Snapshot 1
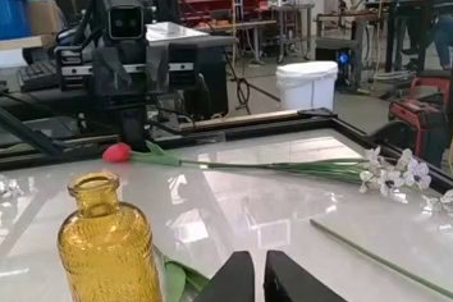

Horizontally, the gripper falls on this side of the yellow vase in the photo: right
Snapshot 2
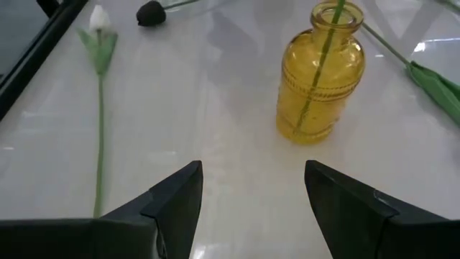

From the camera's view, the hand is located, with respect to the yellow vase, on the left.
